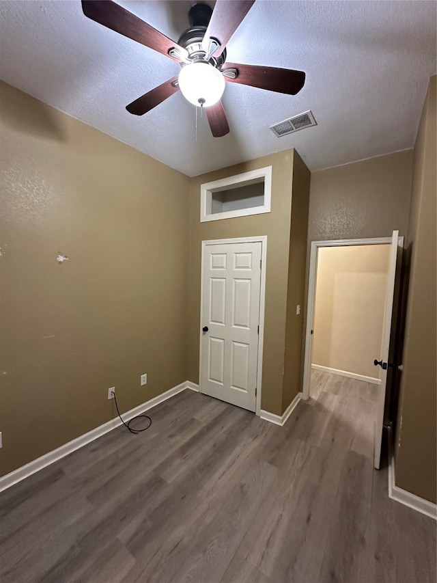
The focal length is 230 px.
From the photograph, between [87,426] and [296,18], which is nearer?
[296,18]

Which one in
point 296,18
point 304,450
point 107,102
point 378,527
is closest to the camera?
point 296,18

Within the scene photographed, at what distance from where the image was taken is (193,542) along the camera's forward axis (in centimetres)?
138

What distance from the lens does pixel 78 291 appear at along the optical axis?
205cm

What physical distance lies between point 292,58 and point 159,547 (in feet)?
9.79

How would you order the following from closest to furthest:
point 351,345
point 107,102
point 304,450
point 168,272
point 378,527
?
point 378,527
point 107,102
point 304,450
point 168,272
point 351,345

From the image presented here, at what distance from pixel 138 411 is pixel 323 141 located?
3.36 m

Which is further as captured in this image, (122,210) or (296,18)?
(122,210)

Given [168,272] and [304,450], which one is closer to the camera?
[304,450]

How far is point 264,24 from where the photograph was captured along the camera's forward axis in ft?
3.92

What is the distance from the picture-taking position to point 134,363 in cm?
256

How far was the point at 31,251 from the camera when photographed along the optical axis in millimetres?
1767

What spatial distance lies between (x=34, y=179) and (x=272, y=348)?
2581 millimetres

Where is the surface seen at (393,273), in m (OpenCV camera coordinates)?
(1.39, -0.14, 1.84)

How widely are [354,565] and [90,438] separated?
7.05 ft

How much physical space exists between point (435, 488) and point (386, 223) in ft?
7.28

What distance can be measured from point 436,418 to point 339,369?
2451 millimetres

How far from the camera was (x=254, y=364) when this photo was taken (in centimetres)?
267

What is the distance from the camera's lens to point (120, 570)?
4.09 ft

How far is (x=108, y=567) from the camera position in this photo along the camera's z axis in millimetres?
1256

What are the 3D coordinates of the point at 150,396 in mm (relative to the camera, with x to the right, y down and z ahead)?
(-802, 1242, 2744)

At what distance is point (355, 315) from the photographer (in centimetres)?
371

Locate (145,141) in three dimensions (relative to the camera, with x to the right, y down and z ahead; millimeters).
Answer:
(-715, -1476, 2283)
